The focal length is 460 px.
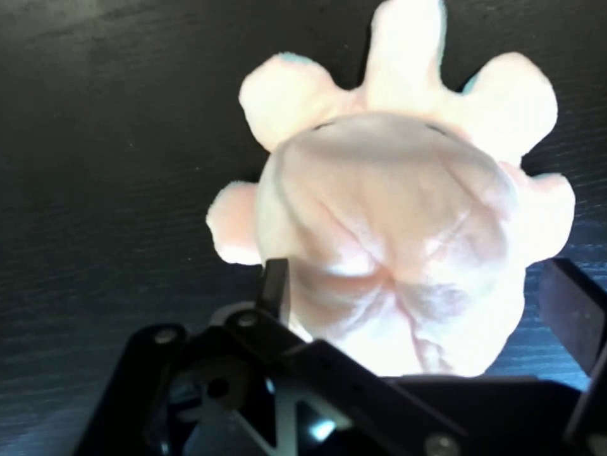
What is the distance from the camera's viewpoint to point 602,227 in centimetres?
23.6

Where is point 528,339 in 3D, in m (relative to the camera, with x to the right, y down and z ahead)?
(0.133, 0.065, 0.266)

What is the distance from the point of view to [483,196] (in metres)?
0.16

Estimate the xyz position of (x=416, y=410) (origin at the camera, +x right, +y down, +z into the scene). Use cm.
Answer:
(1.8, 3.0, 7.5)

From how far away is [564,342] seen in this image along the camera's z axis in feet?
0.46

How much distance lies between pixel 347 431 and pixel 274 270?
0.237ft

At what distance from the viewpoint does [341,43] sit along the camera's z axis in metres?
0.21

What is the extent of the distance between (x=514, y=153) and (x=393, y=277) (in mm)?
77

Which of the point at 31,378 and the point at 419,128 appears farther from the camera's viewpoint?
the point at 31,378

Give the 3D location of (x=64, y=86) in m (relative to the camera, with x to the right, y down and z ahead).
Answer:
(-0.116, -0.069, 0.232)

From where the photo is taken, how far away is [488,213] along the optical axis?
15.9cm

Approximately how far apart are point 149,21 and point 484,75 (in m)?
0.15

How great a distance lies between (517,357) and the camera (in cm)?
27.1

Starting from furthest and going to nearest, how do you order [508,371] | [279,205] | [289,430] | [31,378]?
[31,378], [508,371], [279,205], [289,430]

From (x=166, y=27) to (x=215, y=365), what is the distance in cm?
16.9

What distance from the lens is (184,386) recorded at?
0.11 meters

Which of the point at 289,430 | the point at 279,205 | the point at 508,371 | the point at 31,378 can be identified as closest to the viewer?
the point at 289,430

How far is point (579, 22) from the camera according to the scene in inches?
7.96

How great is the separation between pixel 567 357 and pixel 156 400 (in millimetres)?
262

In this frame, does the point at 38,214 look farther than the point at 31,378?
No

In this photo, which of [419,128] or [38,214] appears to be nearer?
[419,128]

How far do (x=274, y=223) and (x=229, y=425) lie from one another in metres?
0.19

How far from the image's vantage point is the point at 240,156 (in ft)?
0.78
